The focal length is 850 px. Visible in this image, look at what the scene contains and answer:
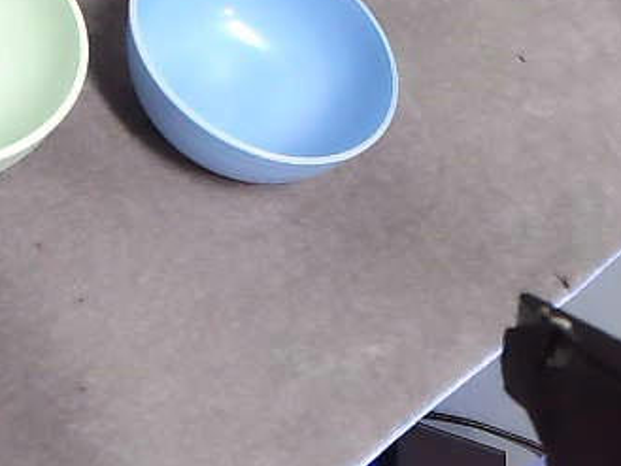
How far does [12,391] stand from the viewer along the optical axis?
32.5 centimetres

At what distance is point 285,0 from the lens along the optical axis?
448 millimetres

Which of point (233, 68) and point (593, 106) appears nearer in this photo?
point (233, 68)

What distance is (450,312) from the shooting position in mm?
442

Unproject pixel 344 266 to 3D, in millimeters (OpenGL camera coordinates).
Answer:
(16, -16, -426)

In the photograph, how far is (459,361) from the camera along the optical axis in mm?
430

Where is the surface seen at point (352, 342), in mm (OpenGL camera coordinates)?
(19, -50, -407)

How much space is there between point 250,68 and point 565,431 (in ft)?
1.154

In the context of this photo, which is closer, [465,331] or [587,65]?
[465,331]

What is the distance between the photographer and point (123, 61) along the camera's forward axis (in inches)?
16.79

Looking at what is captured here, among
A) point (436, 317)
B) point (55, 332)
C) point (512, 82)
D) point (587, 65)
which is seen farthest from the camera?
point (587, 65)

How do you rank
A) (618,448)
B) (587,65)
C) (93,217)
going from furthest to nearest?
(587,65) → (93,217) → (618,448)

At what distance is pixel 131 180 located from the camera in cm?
39.5

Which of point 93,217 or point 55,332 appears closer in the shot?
point 55,332

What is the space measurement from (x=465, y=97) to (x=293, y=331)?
0.695ft

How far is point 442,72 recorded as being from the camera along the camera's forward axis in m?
0.532

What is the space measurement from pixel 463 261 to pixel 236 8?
179mm

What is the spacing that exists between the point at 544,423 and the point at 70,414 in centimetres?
24.3

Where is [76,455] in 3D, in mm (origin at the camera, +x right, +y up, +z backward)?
(-88, -84, -325)

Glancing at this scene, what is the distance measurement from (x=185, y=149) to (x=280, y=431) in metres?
0.129

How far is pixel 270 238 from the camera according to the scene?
414 millimetres

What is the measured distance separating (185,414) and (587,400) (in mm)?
258

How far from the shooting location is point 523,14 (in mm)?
602
